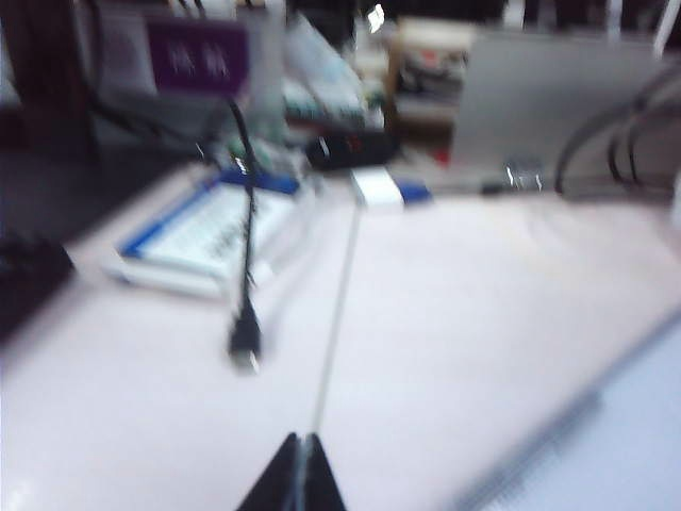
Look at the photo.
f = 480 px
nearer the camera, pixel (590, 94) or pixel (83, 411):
Pixel (83, 411)
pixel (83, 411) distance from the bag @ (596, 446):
28.4 cm
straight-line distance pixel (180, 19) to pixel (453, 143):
32.3 cm
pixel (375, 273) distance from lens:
39.8 cm
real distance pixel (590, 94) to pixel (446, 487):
44.2 cm
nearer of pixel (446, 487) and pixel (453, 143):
Pixel (446, 487)
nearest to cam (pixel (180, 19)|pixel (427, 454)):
Pixel (427, 454)
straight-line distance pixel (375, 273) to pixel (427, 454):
16.9 cm
